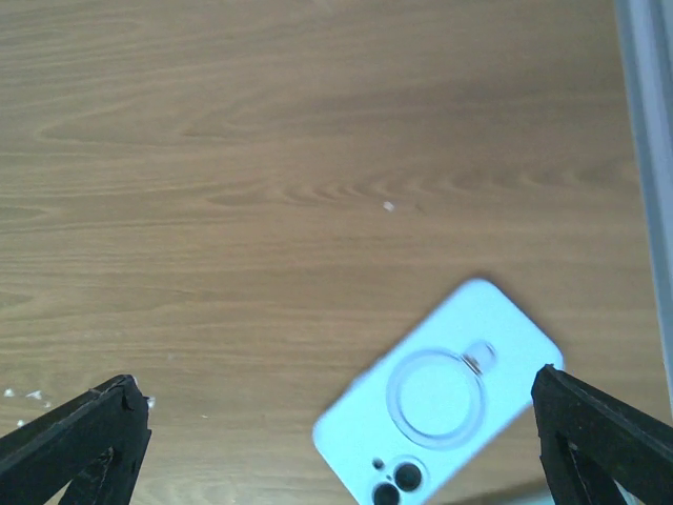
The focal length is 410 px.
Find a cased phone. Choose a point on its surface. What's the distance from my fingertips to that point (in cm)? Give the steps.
Where the fingertips would meet: pixel (340, 395), depth ≈ 9.6 cm
Cased phone: pixel (416, 416), depth ≈ 24.7 cm
Ahead = object depth - fingertip depth = 24.7 - 9.6 = 15.1 cm
Right of the fingertips ≈ 4.7 cm
Down from the fingertips ≈ 6.5 cm
Distance = √(ahead² + right² + down²) = √(15.1² + 4.7² + 6.5²) = 17.1 cm
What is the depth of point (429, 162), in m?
0.285
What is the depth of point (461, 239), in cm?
27.2
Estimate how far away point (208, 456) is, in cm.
27.8
